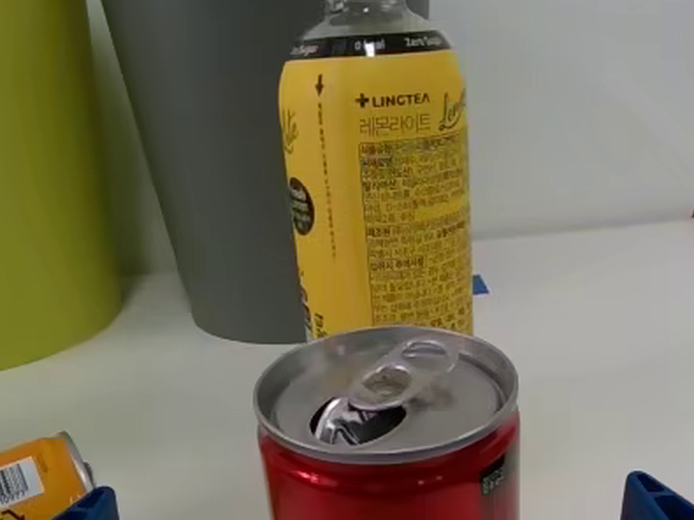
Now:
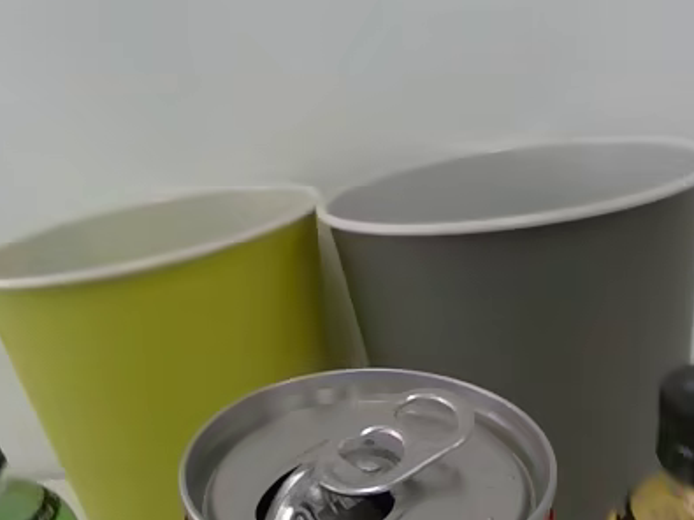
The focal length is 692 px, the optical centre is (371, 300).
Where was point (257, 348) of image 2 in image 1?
[12, 71]
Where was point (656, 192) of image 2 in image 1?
out of view
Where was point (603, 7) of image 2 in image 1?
out of view
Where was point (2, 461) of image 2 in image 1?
out of view
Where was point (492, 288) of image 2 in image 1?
out of view
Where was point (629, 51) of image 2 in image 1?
out of view
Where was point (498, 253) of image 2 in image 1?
out of view
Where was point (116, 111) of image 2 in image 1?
out of view
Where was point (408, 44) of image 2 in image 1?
out of view
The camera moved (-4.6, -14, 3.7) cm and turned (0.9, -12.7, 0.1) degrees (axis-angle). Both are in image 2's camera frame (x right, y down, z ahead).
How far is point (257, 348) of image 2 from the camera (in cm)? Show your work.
In image 1: (12, 71)
Lens distortion: small
Corrected for the turn = (12, 71) rotated by (-0.9, 12.7, -0.1) degrees = (190, 102)
Shift in y = 102 - 348 = -246 px
Pixels from centre = 102 - 300 = -198 px
Depth = (focal length × move down - pixels from centre × move ahead) / shift = (692 × (-14) - (-198) × 3.7) / (-246) = (-9688 - (-732.6)) / (-246) = -8955.4 / (-246) = 36.4 cm
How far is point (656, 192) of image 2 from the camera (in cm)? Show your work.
In image 1: out of view, so can't triangulate
Depth ≈ 28.4 cm
